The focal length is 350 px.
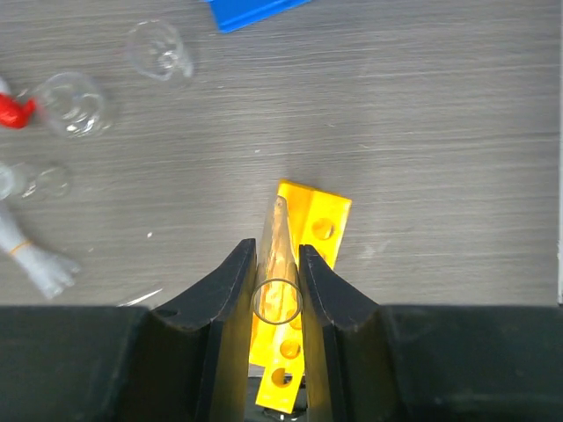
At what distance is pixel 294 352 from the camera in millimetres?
347

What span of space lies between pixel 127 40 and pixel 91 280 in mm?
308

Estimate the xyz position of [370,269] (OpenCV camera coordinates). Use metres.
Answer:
(0.110, 0.074, 0.432)

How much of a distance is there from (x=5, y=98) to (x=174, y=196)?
21.9cm

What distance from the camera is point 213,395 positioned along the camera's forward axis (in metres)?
0.069

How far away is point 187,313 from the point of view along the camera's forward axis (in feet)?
0.240

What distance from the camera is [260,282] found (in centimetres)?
13.4

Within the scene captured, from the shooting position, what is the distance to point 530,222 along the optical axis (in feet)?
1.390

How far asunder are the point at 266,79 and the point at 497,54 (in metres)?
0.283

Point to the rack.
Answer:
(321,220)

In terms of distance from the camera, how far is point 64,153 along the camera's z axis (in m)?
0.434

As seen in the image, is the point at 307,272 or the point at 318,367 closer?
the point at 318,367

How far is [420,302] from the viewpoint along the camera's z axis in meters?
0.433

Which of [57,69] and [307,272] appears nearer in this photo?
[307,272]

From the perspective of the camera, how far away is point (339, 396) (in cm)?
6.3

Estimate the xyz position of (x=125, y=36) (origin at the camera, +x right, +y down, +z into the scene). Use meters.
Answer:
(-0.196, -0.216, 0.423)

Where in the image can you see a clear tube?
(278, 233)

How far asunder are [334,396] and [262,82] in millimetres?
407

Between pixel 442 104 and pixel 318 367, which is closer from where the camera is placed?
pixel 318 367
